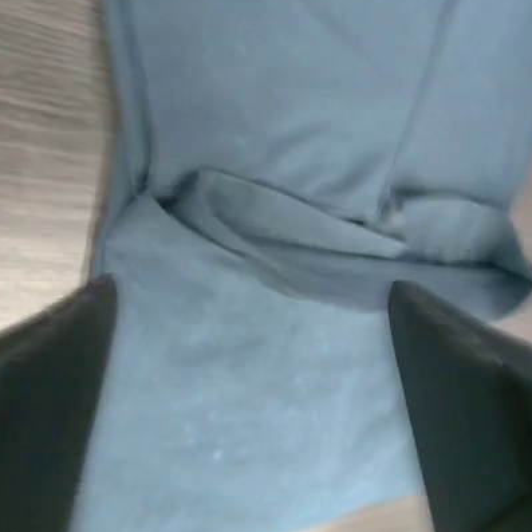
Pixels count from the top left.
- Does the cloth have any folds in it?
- Yes, it does
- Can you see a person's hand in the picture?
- No, none visible
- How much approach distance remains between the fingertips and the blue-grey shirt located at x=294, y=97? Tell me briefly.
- The blue-grey shirt located at x=294, y=97 is 3.8 inches ahead.
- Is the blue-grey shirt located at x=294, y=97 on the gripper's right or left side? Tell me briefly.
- Looks like right.
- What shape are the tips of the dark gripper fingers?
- Rounded and blunt
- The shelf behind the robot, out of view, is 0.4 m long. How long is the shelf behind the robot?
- The shelf behind the robot is 0.4 m long.
